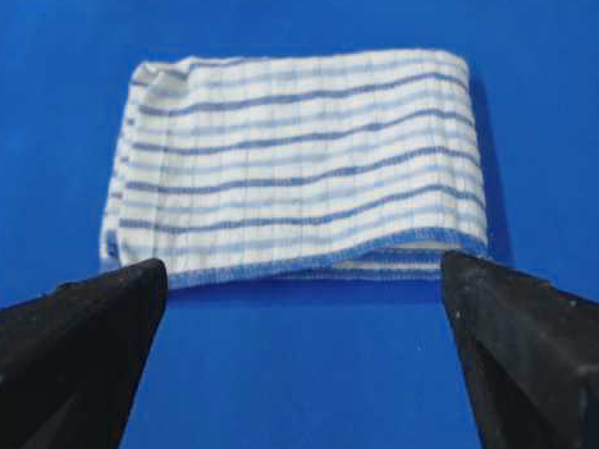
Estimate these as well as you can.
Depth reading at the towel seen at column 301, row 165? Roughly is fine. Don't use digits. Answer: Forty centimetres
Which of the surface at column 24, row 220 and the surface at column 193, row 353 is the camera farther from? Answer: The surface at column 24, row 220
how far between the surface at column 329, row 101 and the towel seen at column 301, row 165
Roughly is fine. Don't use digits. Answer: Four centimetres
How far does the camera sit from the surface at column 237, row 124? Roughly is fine. Don't use digits. Answer: Forty-two centimetres
How much larger is the depth of the surface at column 215, row 343 than that of the surface at column 568, row 376? Roughly is fine. Don't use digits. Answer: Twenty-five centimetres
